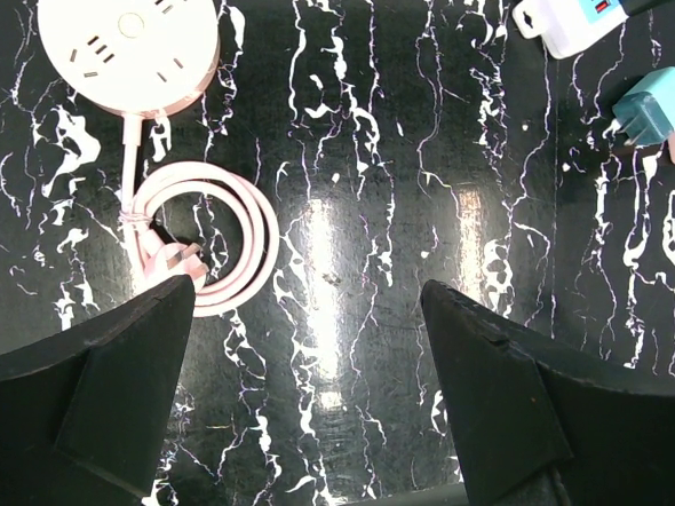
(1) Would telling the robot to swing its gripper rightward in the camera frame send it toward it or away from it, with respect to the teal plug at (648, 113)?
Solution: toward it
(2) With a dark bar growing down from the image's top, would the white charger at (128, 33) stay uncovered longer than the teal plug at (648, 113)?
Solution: no
(3) A vertical partition drawn in the image halfway between the white charger at (128, 33) and the teal plug at (648, 113) splits the picture in two. Which part holds the teal plug at (648, 113): left or right?
Solution: right
(4) If you crop this photo from the bottom edge upward, is the white charger at (128, 33) the last of the two to be cut away, compared with the teal plug at (648, 113)?
Solution: yes
